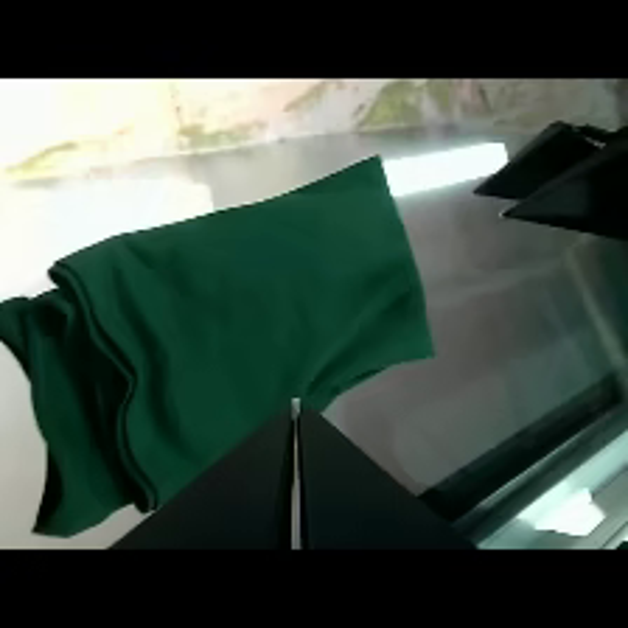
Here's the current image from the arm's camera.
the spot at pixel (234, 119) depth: 51.7 centimetres
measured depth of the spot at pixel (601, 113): 86.4 centimetres
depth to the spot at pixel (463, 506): 64.5 centimetres
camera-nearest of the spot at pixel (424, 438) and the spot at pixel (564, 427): the spot at pixel (424, 438)
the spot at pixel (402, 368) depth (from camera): 60.8 centimetres
